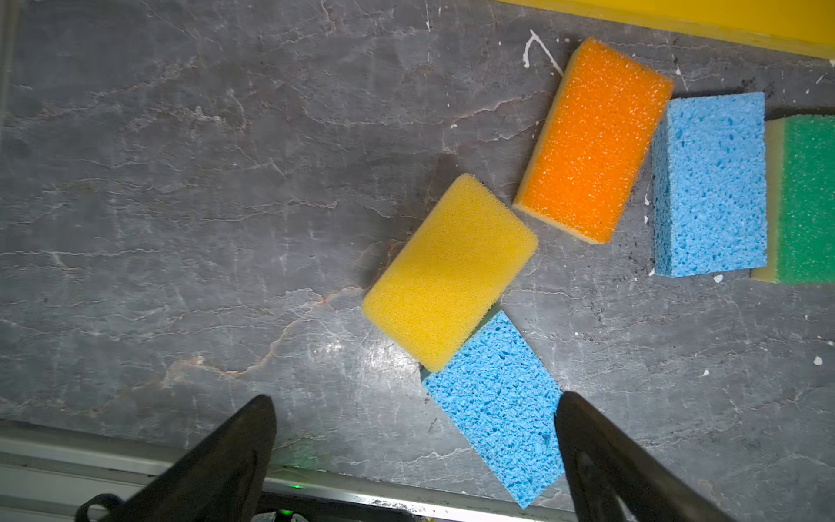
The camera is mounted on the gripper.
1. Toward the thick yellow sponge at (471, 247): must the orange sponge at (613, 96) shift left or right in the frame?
left
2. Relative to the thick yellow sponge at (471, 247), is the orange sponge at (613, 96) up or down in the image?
up
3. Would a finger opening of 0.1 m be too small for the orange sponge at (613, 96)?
no
